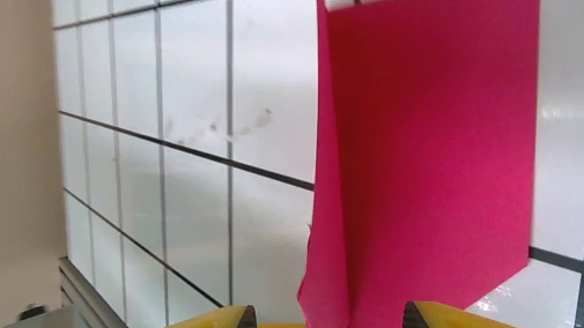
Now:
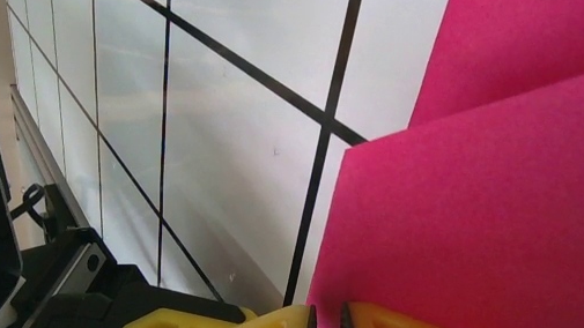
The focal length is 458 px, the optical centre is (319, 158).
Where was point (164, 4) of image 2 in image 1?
[226, 156]
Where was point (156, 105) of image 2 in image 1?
[223, 228]
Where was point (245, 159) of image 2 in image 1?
[299, 242]
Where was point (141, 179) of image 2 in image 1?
[211, 291]
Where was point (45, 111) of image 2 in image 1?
[104, 269]
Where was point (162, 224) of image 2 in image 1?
hidden
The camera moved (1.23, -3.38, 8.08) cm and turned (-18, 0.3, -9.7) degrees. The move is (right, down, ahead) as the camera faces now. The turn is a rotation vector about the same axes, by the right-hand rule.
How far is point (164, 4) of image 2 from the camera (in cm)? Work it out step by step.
In image 1: (226, 156)
Lens distortion: small
Without the rotation = (226, 156) rotated by (18, -0.3, 9.7) degrees = (232, -10)
Parallax in x = 232 - 164 = 68 px
Pixels from centre = 232 - 319 = -87 px
Depth = (focal length * move right - pixels from centre * move ahead) / parallax = (458 * 1.23 - (-87) * 8.08) / 68 = (563.34 - (-702.96)) / 68 = 1266.3 / 68 = 18.6 cm
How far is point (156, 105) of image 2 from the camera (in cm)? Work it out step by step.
In image 1: (223, 228)
Lens distortion: small
Without the rotation = (223, 228) rotated by (18, -0.3, 9.7) degrees = (222, 66)
Parallax in x = 222 - 156 = 66 px
Pixels from centre = 222 - 319 = -97 px
Depth = (focal length * move right - pixels from centre * move ahead) / parallax = (458 * 1.23 - (-97) * 8.08) / 66 = (563.34 - (-783.76)) / 66 = 1347.1 / 66 = 20.4 cm
